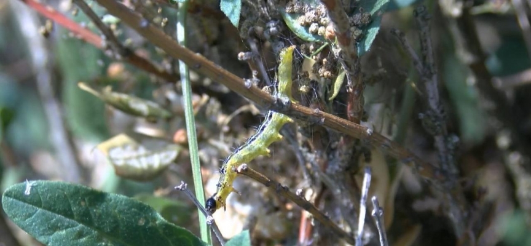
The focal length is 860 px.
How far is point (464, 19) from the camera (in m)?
0.220
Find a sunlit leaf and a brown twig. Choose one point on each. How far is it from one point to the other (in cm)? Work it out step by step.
Sunlit leaf: pixel (128, 103), depth ≈ 18.7 cm
Brown twig: pixel (436, 115), depth ≈ 16.3 cm
Offset in the image plane ≈ 6.2 cm
Depth offset = 18.7 − 16.3 = 2.4 cm
Total distance = √(offset in the image plane² + depth offset²) = √(6.2² + 2.4²) = 6.6 cm
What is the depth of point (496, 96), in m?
0.224
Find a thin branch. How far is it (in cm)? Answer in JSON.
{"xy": [409, 50], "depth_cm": 15.5}
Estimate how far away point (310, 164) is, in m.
0.167
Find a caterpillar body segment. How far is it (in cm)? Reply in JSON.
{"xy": [257, 139], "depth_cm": 15.1}
